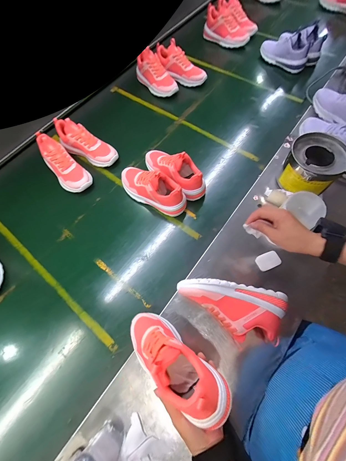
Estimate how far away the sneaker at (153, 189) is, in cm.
60.9
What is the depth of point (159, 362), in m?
0.32
